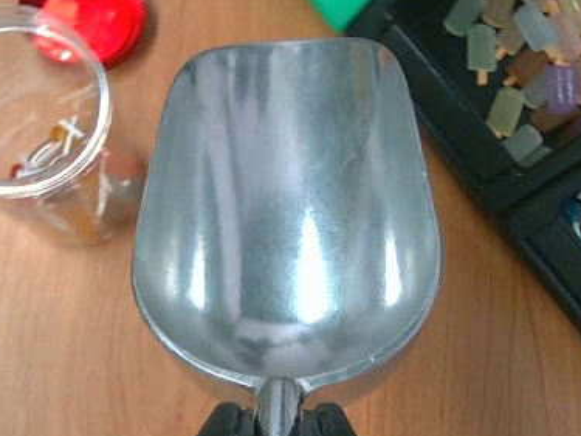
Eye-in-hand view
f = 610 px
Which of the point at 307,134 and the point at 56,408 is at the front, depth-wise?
The point at 307,134
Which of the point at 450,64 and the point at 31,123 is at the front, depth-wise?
The point at 31,123
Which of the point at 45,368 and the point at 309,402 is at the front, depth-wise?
The point at 309,402
